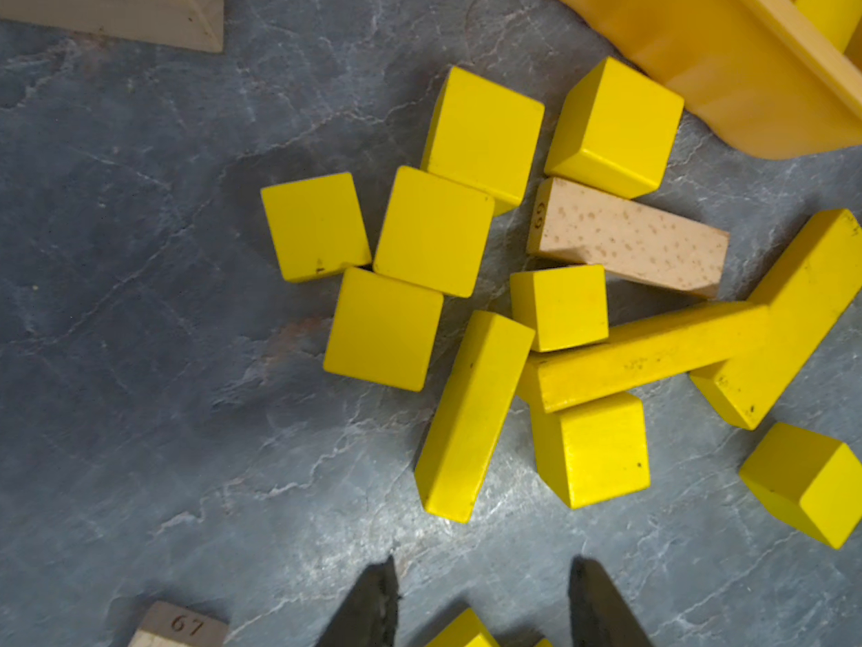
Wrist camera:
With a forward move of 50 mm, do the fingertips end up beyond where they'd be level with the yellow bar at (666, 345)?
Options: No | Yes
No
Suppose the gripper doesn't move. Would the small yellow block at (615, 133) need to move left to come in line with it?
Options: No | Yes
Yes
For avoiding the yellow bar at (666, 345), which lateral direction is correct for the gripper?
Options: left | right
left
